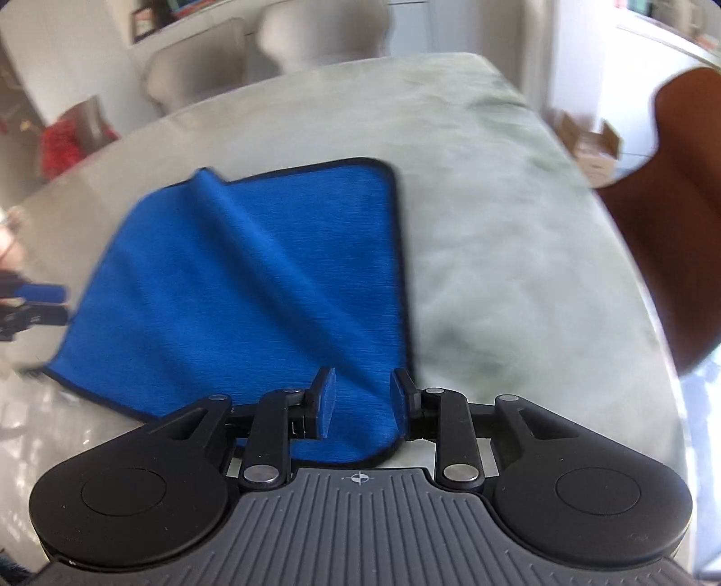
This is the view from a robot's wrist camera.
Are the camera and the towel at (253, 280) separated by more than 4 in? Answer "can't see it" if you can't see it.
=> Yes
